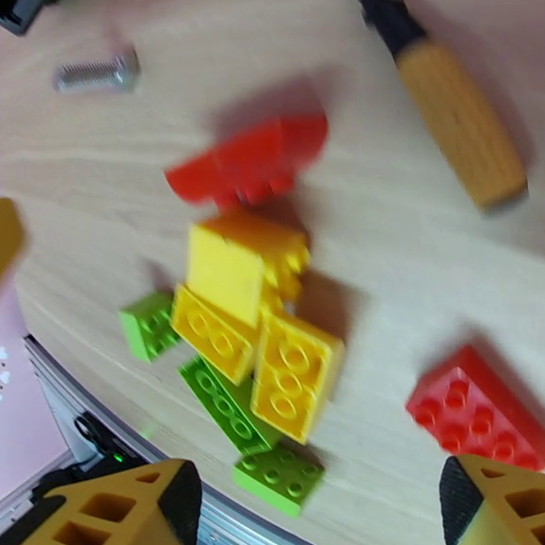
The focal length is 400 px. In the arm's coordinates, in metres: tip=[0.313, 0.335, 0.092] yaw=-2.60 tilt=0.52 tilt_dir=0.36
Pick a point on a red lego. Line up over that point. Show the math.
Red lego: pixel (460, 402)
Spot straight below the gripper: (421, 336)
Error right in the picture ~ 0.024 m
Error up in the picture ~ -0.013 m
Picture right, in the arm's axes = (cos(yaw), sin(yaw)) = (cos(-2.60), sin(-2.60)) = (-0.857, -0.516)
Picture up, in the arm's axes = (-sin(yaw), cos(yaw)) = (0.516, -0.857)
Move = error right * picture right + error up * picture up = 0.024 * (-0.857, -0.516) + (-0.013) * (0.516, -0.857) = (-0.027, -0.001) m
New position = tip + move = (0.313, 0.335) + (-0.027, -0.001) = (0.286, 0.334) m
Length of the move = sqrt((-0.027)**2 + (-0.001)**2) = 0.027 m
Lined up to begin with (within 0.02 m)? 0.027 >= 0.02, so no
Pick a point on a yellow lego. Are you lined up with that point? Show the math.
Yellow lego: pixel (297, 356)
Spot straight below the gripper: (421, 336)
Error right in the picture ~ -0.048 m
Error up in the picture ~ -0.013 m
Picture right, in the arm's axes = (cos(yaw), sin(yaw)) = (cos(-2.60), sin(-2.60)) = (-0.857, -0.516)
Picture up, in the arm's axes = (-sin(yaw), cos(yaw)) = (0.516, -0.857)
Move = error right * picture right + error up * picture up = -0.048 * (-0.857, -0.516) + (-0.013) * (0.516, -0.857) = (0.034, 0.036) m
New position = tip + move = (0.313, 0.335) + (0.034, 0.036) = (0.347, 0.371) m
Length of the move = sqrt(0.034**2 + 0.036**2) = 0.050 m
Lined up (within 0.02 m)? 0.050 >= 0.02, so no
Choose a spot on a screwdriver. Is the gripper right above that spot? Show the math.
Screwdriver: pixel (462, 121)
Spot straight below the gripper: (421, 336)
Error right in the picture ~ 0.013 m
Error up in the picture ~ 0.083 m
Picture right, in the arm's axes = (cos(yaw), sin(yaw)) = (cos(-2.60), sin(-2.60)) = (-0.857, -0.516)
Picture up, in the arm's axes = (-sin(yaw), cos(yaw)) = (0.516, -0.857)
Move = error right * picture right + error up * picture up = 0.013 * (-0.857, -0.516) + 0.083 * (0.516, -0.857) = (0.032, -0.078) m
New position = tip + move = (0.313, 0.335) + (0.032, -0.078) = (0.345, 0.257) m
Length of the move = sqrt(0.032**2 + (-0.078)**2) = 0.084 m
Lined up (within 0.02 m)? 0.084 >= 0.02, so no
